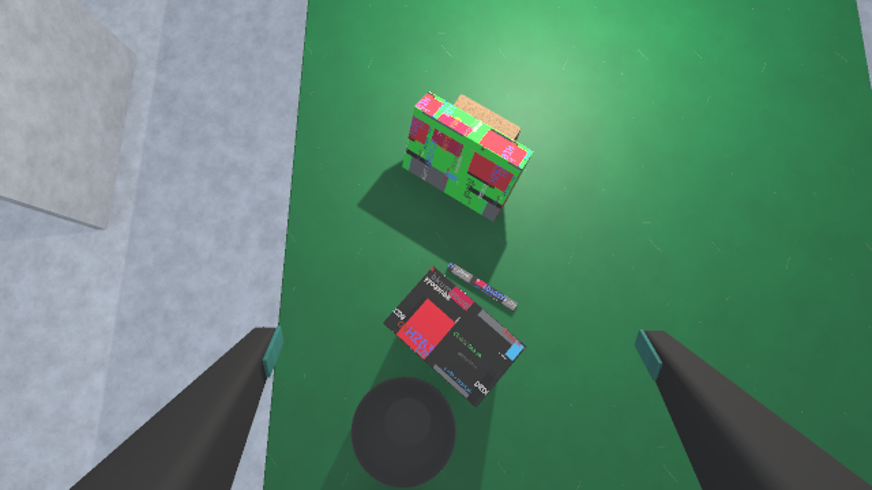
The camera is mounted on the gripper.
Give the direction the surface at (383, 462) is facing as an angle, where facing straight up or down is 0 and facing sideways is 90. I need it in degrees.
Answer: 62
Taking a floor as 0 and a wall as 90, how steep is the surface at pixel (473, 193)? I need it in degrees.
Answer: 66
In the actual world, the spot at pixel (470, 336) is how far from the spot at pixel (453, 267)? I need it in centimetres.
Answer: 21
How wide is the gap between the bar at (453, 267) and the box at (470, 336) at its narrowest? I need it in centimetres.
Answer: 3
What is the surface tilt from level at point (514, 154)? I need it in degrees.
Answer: 23
